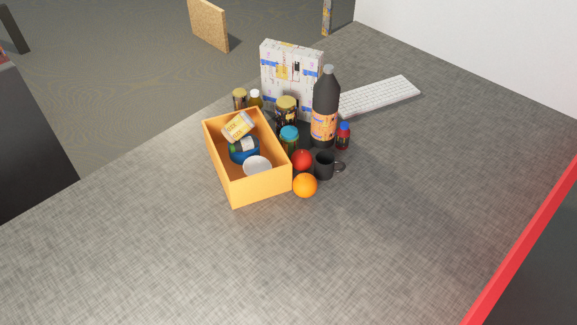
Depth ordering question: the bowl at (255,165) in front of the spot at pixel (270,118) relative to the camera? (yes/no) -> yes
ok so the mug at (326,170) and the spot at pixel (454,296), which one is further away from the camera in this shot -> It's the mug at (326,170).
Could you tell me how far apart the jar at (289,140) and the mug at (326,170) really are? -> Just about 0.5 ft.
Looking at this photo, what's the depth of the jar at (289,140)? -> Its depth is about 4.4 ft.
which is nearer, the spot at pixel (478,244) or the spot at pixel (348,142) -> The spot at pixel (478,244) is nearer the lens.
Please report the distance between the lens and the bottle at (244,144). -> Around 4.4 ft.
8.9 ft: is the spot at pixel (250,185) farther than that from the camera? (yes/no) -> no
Compute the norm of the vector from the bowl at (255,165) to the spot at pixel (454,296). -> Around 2.3 ft.
